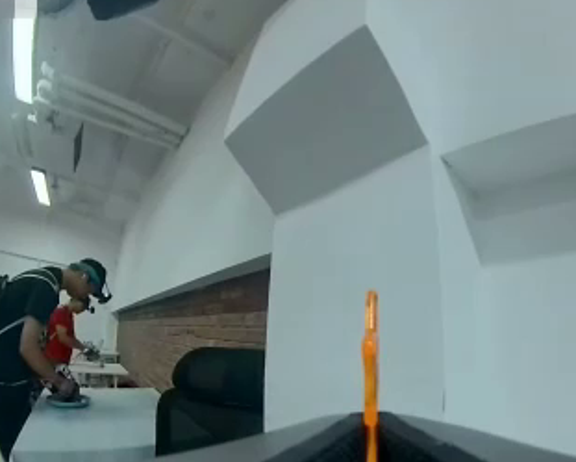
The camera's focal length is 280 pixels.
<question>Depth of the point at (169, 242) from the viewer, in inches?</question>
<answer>~69in</answer>
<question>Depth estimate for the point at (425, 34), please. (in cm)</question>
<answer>~50cm</answer>
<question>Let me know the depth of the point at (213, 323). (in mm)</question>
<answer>~1287mm</answer>
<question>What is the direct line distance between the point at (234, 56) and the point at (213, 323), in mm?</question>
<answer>~1835mm</answer>
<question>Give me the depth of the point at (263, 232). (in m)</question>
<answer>~0.82m</answer>
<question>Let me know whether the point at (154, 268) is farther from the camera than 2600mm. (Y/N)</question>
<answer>N</answer>
